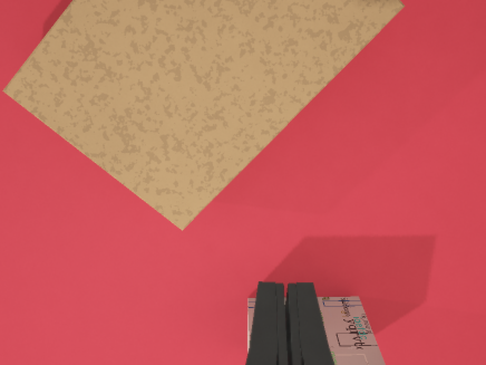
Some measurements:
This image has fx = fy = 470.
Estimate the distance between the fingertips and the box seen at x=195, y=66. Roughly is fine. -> 11cm, roughly.
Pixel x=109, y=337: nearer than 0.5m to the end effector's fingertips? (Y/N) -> Y.
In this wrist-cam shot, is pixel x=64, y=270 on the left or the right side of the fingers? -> Should be left.
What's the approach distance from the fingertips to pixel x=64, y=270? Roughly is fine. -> 9cm or so.
